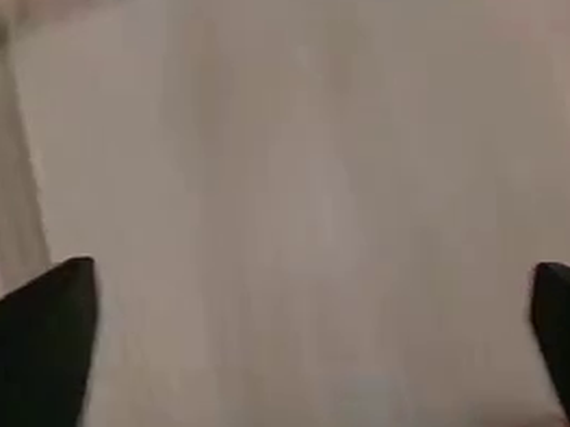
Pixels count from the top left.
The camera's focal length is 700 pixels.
> From where this photo was taken, how far away is point column 126, row 14?
26.9 cm
> Along the viewing direction, how far away is point column 406, row 272?
24.6 cm
> depth of point column 154, row 350
26.0 cm
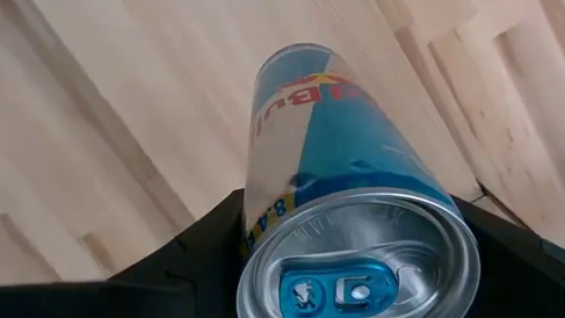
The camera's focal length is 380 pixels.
> From where this photo was taken, how far away is point column 30, row 218?
37.2 cm
> Along the viewing direction, how far away is point column 158, row 255?
7.0 cm
> depth of point column 426, row 268
7.7 cm
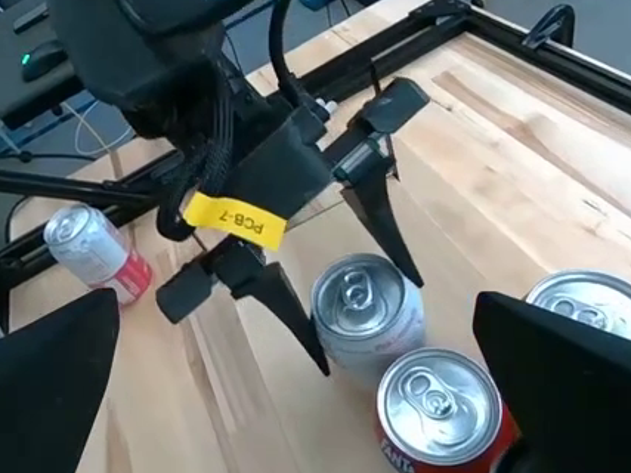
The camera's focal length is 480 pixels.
> From where this photo was taken, how far away is point column 628, row 108?
51.6 cm
> Along the viewing direction, how far away is point column 376, row 293?
27.8 cm
> depth of point column 373, row 129
26.0 cm
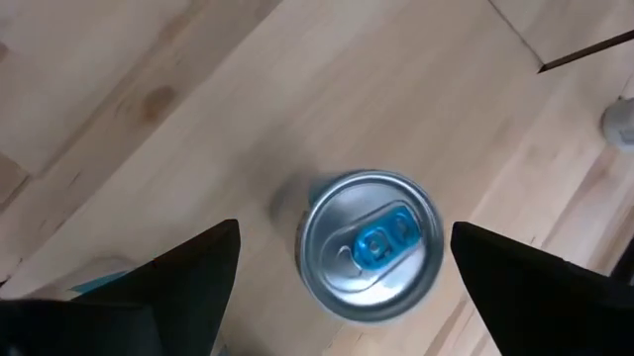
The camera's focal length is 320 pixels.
> From where this photo was taken, how far away is point column 550, row 127?
34.4 cm
> Along the viewing direction, how far away is point column 209, row 230?
9.4 cm
> depth of point column 196, row 71
26.5 cm
